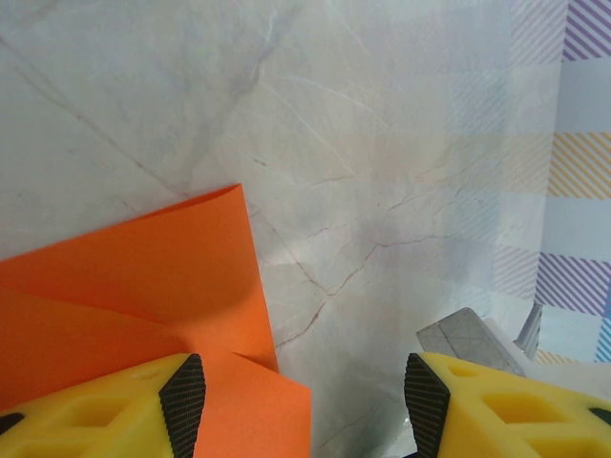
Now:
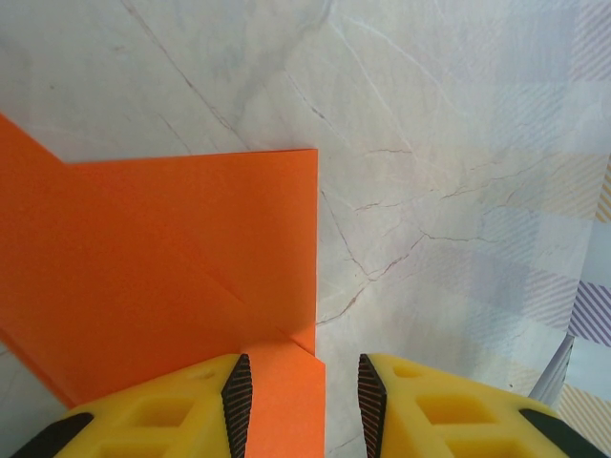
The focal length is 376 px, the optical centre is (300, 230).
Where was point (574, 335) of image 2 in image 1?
[541, 303]
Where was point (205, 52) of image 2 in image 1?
[150, 134]
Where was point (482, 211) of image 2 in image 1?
[431, 212]
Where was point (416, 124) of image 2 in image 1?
[355, 150]
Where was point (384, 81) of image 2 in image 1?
[319, 121]
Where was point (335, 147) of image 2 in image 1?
[280, 187]
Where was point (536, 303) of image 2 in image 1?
[498, 283]
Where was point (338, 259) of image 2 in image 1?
[296, 283]
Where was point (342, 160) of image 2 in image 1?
[288, 197]
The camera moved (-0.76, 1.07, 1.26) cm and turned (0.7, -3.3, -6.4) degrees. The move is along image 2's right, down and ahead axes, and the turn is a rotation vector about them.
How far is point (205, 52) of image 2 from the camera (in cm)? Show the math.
Match in image 1: (150, 134)
Lens distortion: small
Without the rotation = (150, 134) rotated by (-0.7, 3.3, 6.4) degrees = (186, 126)
Shift in y = 126 - 52 = 74 px
Pixels from centre = 126 - 230 = -104 px
Depth = (focal length · move down - pixels from centre · move ahead) / shift = (376 · 1.07 - (-104) · 1.26) / 74 = (402.32 - (-131.04)) / 74 = 533.36 / 74 = 7.2 cm
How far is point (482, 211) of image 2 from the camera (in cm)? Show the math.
Match in image 1: (431, 212)
Lens distortion: small
Without the rotation = (431, 212) rotated by (-0.7, 3.3, 6.4) degrees = (457, 233)
Shift in x = 457 - 482 = -25 px
Pixels from centre = 457 - 300 = 157 px
Depth = (focal length · move right - pixels from centre · move ahead) / shift = (376 · (-0.76) - 157 · 1.26) / (-25) = (-285.76 - 197.82) / (-25) = -483.58 / (-25) = 19.3 cm
